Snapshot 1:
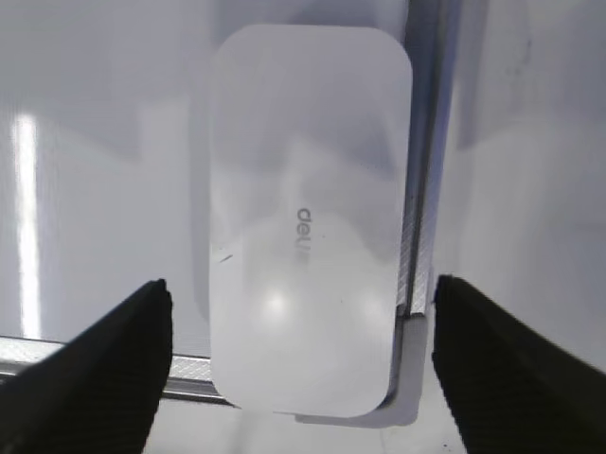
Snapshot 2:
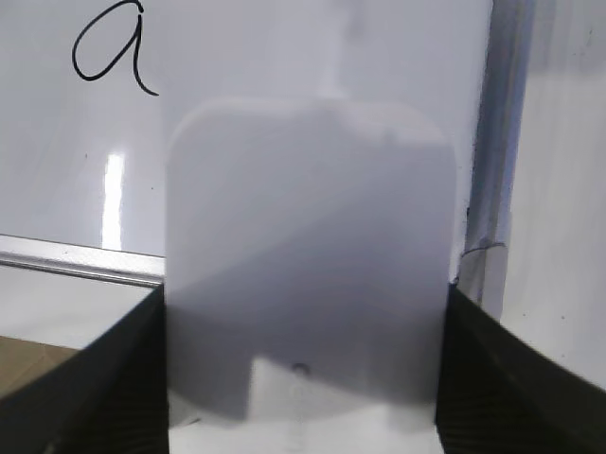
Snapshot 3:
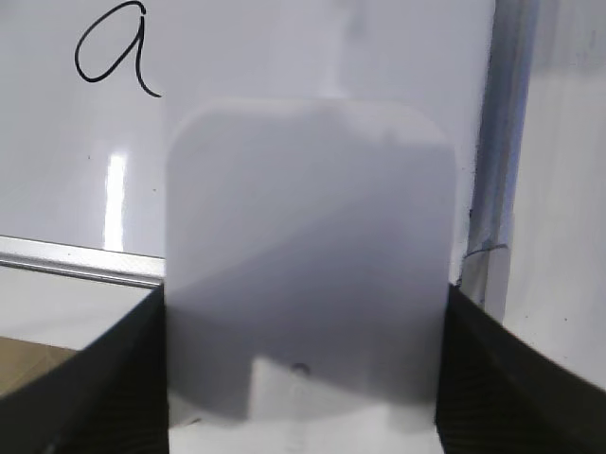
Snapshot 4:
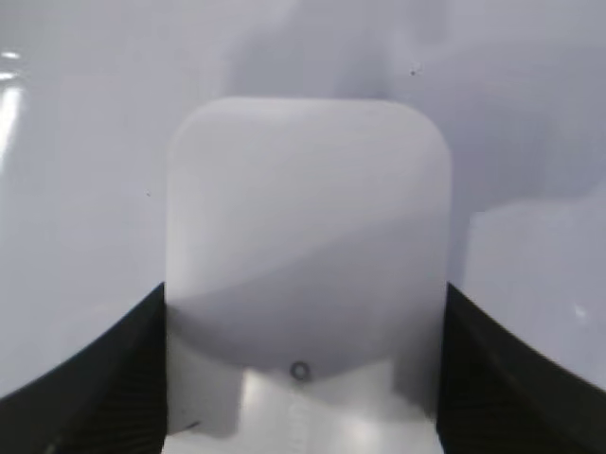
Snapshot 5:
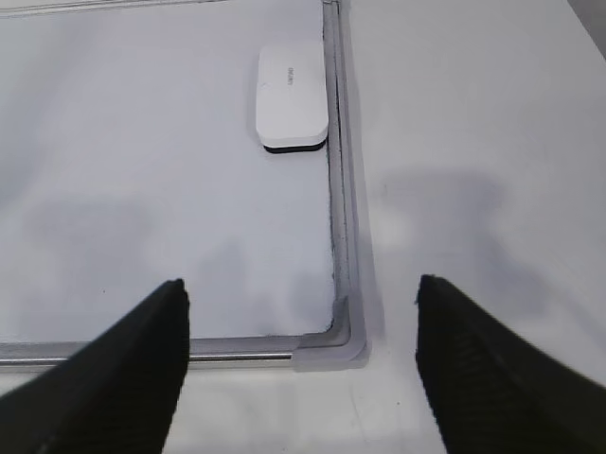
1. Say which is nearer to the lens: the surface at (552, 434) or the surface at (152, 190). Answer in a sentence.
The surface at (552, 434) is closer to the camera.
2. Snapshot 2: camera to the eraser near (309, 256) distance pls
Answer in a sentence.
I'd estimate 0.100 meters.
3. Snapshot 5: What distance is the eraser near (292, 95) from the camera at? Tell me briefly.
Approximately 0.399 meters.
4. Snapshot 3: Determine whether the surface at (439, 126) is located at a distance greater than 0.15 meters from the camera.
yes
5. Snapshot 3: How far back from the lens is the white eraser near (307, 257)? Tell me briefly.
About 0.113 meters.
